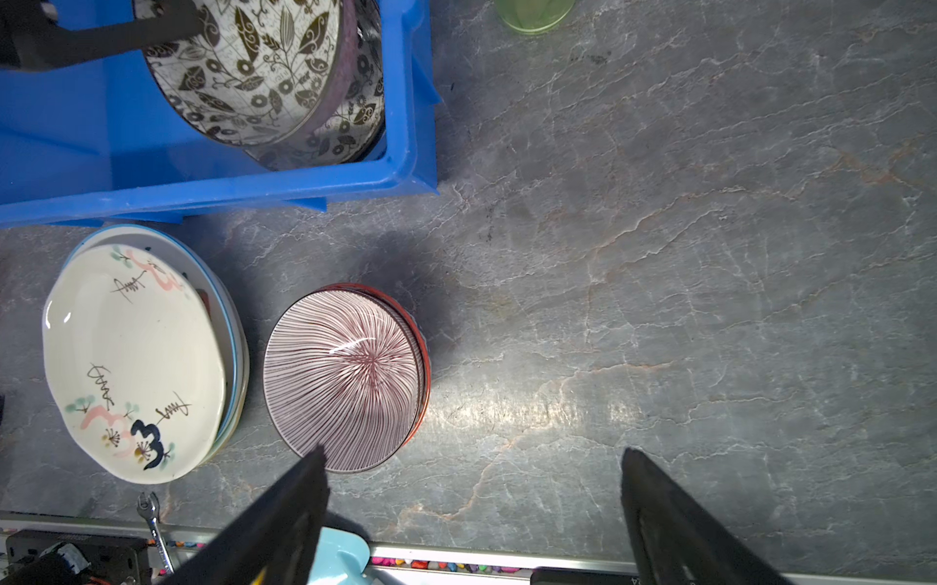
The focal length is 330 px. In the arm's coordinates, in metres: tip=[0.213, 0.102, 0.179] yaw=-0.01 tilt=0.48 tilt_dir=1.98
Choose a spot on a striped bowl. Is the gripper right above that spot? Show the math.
Striped bowl: at (344, 374)
Spot straight below the gripper: (514, 343)
Offset right in the image ≈ -0.130 m
Offset up in the image ≈ -0.021 m
Image right, in the arm's axes = (cos(yaw), sin(yaw)) = (cos(-0.01), sin(-0.01)) = (1.000, -0.010)
Image up, in the arm's axes = (-sin(yaw), cos(yaw)) = (0.010, 1.000)
Move = offset right × image right + offset up × image up = -0.130 × (1.000, -0.010) + (-0.021) × (0.010, 1.000) = (-0.130, -0.020) m
Goal = tip + move = (0.213, 0.102) + (-0.130, -0.020) = (0.083, 0.082) m
Length of the move = √((-0.130)² + (-0.020)²) = 0.132 m
Lined up (within 0.02 m)? 0.132 ≥ 0.02, so no
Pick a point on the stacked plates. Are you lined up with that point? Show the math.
Stacked plates: at (132, 355)
Spot straight below the gripper: (514, 343)
Offset right in the image ≈ -0.346 m
Offset up in the image ≈ -0.016 m
Image right, in the arm's axes = (cos(yaw), sin(yaw)) = (cos(-0.01), sin(-0.01)) = (1.000, -0.010)
Image up, in the arm's axes = (-sin(yaw), cos(yaw)) = (0.010, 1.000)
Move = offset right × image right + offset up × image up = -0.346 × (1.000, -0.010) + (-0.016) × (0.010, 1.000) = (-0.346, -0.013) m
Goal = tip + move = (0.213, 0.102) + (-0.346, -0.013) = (-0.133, 0.089) m
Length of the move = √((-0.346)² + (-0.013)²) = 0.346 m
Lined up (within 0.02 m)? 0.346 ≥ 0.02, so no
